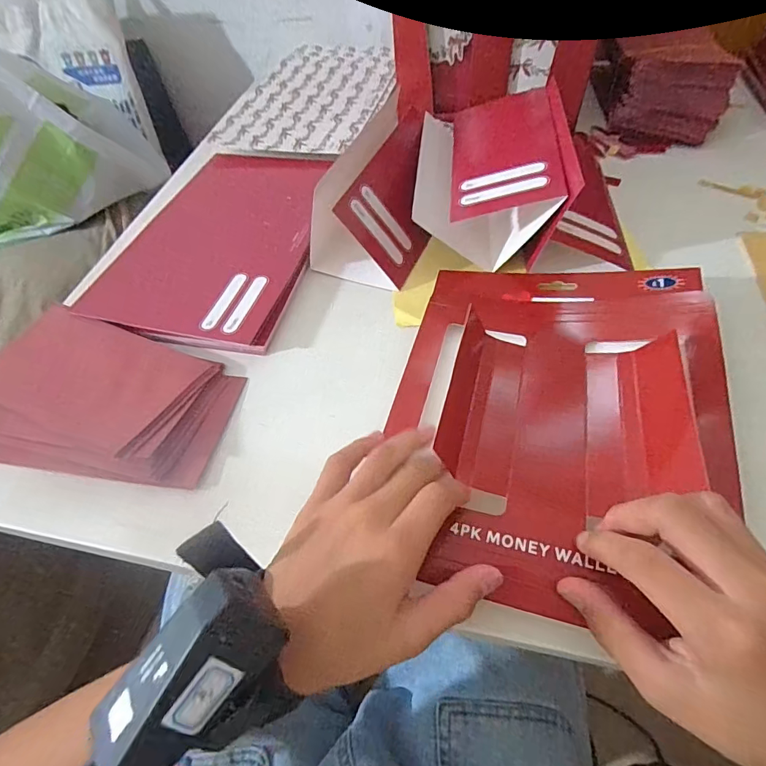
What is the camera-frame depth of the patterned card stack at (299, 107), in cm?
56.8
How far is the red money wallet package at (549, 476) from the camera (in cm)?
28.6
